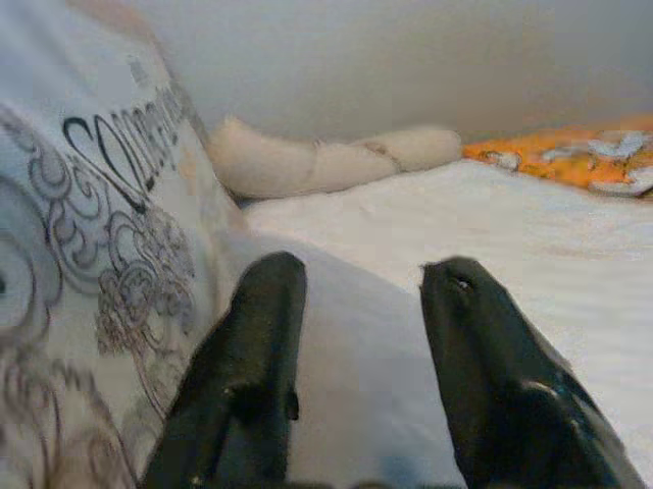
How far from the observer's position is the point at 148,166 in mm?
280

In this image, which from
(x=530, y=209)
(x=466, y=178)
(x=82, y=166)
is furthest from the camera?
(x=466, y=178)

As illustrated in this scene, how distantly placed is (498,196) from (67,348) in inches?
35.37

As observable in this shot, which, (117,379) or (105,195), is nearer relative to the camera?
(117,379)

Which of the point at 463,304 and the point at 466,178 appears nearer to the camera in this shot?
the point at 463,304

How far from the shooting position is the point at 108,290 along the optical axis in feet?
0.51

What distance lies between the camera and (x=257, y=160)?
0.94m

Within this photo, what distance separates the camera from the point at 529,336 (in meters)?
0.07

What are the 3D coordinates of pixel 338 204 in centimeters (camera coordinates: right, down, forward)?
(2.0, -9.3, 94.5)

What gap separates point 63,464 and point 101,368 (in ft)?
0.11

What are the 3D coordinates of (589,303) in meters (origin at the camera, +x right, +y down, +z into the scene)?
(0.329, 0.073, 0.528)

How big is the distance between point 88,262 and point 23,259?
0.03 meters

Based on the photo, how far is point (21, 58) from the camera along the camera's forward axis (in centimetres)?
17.8

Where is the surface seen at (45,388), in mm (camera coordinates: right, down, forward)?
(-74, 37, 108)

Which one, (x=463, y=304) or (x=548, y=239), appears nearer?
(x=463, y=304)

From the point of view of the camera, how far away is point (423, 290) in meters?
0.10

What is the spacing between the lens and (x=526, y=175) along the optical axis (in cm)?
97.8

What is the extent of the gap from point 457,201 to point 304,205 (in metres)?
0.34

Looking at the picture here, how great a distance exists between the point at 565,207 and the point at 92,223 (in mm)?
860

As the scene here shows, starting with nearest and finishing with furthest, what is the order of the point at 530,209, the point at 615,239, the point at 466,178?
the point at 615,239
the point at 530,209
the point at 466,178

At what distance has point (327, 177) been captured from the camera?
3.286ft

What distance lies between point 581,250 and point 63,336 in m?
0.71

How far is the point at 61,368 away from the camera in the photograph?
0.382ft
